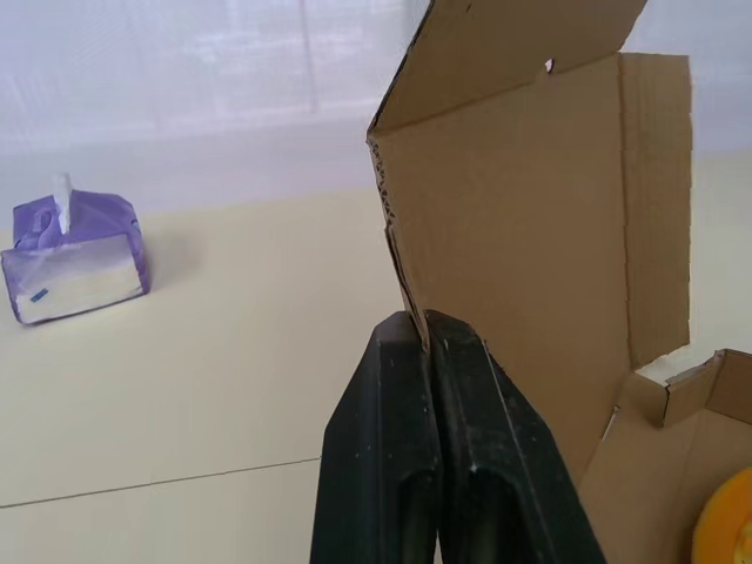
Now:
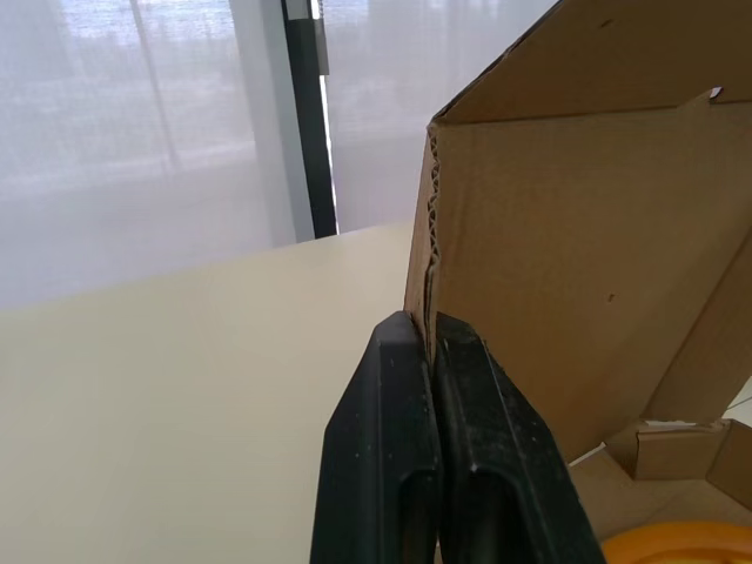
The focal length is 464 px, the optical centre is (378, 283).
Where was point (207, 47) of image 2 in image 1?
[352, 3]
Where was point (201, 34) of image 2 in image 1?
out of view
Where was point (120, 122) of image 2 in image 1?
[272, 72]
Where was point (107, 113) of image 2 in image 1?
[262, 64]
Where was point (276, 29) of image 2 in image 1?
out of view
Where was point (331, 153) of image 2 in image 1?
hidden
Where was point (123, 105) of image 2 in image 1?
[276, 56]
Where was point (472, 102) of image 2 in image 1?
on the gripper
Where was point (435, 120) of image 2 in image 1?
on the gripper
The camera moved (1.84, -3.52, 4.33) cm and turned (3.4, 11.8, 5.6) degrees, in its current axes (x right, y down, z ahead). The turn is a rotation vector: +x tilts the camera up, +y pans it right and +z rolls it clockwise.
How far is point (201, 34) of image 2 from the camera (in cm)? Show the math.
In image 1: out of view, so can't triangulate
Depth by eye ~ 57.5 cm
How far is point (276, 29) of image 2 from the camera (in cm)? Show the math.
In image 1: out of view, so can't triangulate
Depth by eye ~ 60.8 cm
